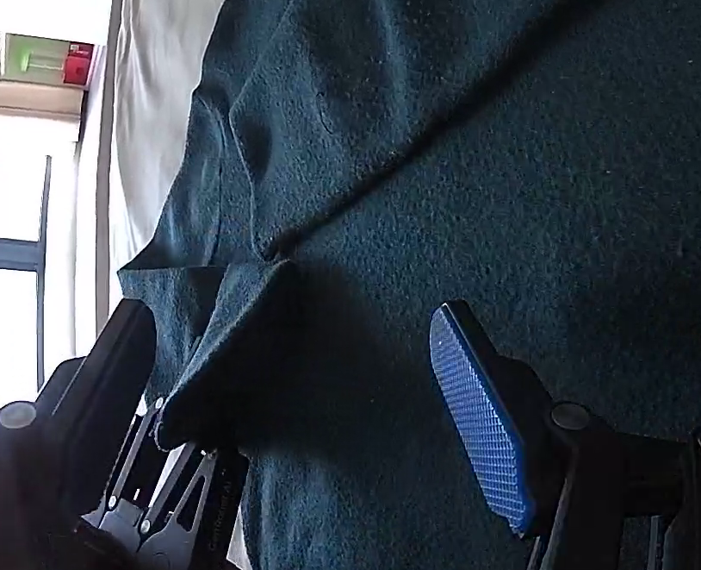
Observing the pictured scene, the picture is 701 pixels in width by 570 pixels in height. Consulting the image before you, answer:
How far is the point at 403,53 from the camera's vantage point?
0.198m

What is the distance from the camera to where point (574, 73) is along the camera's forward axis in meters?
0.136

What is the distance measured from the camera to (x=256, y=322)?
27.5cm

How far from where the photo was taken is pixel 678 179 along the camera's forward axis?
11.2 centimetres

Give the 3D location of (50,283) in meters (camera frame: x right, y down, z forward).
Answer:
(-1.460, 0.046, 2.326)

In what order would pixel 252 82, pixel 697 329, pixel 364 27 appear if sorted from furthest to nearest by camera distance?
pixel 252 82
pixel 364 27
pixel 697 329

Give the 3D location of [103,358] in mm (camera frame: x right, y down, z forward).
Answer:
(-45, 15, 91)

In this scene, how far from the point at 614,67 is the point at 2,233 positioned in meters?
2.979

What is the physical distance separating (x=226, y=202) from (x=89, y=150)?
6.147 feet

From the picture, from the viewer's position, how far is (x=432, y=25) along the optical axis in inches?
7.23

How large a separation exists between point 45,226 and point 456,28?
9.359ft

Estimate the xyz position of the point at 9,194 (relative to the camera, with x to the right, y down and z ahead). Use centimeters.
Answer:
(-185.0, -42.2, 244.4)

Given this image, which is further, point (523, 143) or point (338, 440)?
point (338, 440)

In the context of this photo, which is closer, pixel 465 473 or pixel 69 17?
pixel 465 473

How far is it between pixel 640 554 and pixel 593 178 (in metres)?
0.106

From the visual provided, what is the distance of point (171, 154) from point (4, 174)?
2.622m

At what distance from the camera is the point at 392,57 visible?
205mm

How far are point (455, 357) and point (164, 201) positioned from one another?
47.9cm

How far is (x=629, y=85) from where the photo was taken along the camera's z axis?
0.396ft

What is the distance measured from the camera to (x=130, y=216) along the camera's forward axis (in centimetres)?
66.7

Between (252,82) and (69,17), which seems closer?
(252,82)

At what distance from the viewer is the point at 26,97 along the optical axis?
228.7cm

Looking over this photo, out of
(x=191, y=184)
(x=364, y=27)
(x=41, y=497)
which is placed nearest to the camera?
(x=41, y=497)
